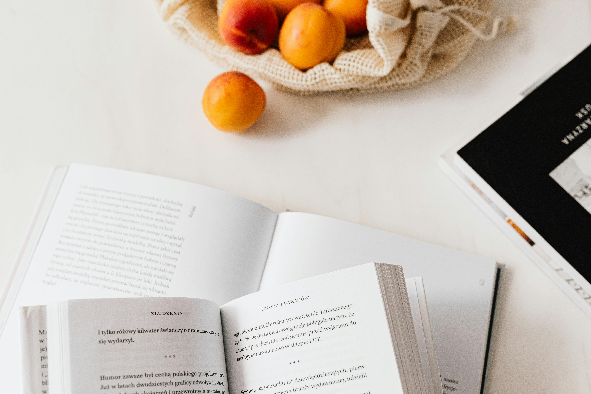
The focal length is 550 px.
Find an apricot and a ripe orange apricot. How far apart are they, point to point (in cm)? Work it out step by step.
Apricot: at (233, 101), depth ≈ 39.6 cm
Ripe orange apricot: at (311, 35), depth ≈ 40.0 cm
Difference in the image plane ≈ 7.5 cm
Depth difference = 40.0 - 39.6 = 0.4 cm
Distance = √(difference in the image plane² + depth difference²) = √(7.5² + 0.4²) = 7.5 cm
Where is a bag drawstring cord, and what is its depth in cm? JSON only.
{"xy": [496, 21], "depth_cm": 44.3}
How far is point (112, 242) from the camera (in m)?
0.37
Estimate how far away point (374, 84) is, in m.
0.43
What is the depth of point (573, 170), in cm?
38.8
